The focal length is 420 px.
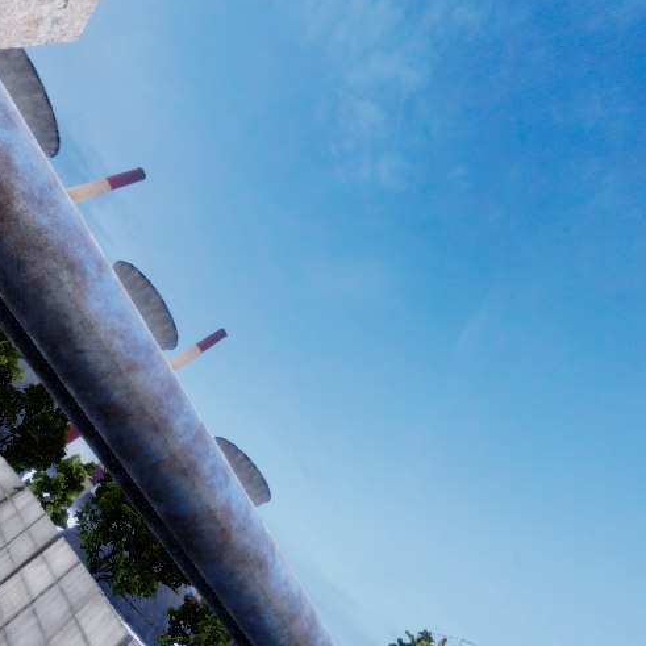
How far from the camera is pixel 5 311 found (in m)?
2.84

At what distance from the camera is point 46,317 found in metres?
2.25

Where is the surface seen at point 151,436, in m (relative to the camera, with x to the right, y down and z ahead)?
(-1.06, 0.71, 2.54)

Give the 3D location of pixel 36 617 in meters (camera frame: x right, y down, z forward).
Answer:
(-9.96, 10.24, 13.81)

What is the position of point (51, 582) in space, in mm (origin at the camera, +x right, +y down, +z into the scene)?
(-10309, 9871, 15222)

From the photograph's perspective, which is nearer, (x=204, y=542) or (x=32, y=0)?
(x=204, y=542)

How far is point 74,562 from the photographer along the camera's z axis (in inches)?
623

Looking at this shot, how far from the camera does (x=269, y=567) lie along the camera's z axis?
3.09 metres

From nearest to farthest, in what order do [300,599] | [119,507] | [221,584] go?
[221,584] < [300,599] < [119,507]

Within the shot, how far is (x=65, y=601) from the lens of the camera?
45.9 feet

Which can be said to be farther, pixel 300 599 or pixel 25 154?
pixel 300 599

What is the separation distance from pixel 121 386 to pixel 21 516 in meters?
25.0

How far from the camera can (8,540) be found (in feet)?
62.6

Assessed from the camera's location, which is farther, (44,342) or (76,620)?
(76,620)

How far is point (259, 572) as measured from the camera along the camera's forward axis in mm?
3022

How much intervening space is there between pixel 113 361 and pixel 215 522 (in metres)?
1.31

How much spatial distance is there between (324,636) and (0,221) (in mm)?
3896

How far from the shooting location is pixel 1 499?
23268mm

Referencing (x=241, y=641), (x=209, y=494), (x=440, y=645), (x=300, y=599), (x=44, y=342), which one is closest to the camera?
(x=44, y=342)

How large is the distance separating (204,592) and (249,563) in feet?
4.17

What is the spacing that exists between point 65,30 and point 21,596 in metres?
19.5

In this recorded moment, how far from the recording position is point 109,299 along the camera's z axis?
2.42 metres

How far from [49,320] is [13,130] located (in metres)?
0.95
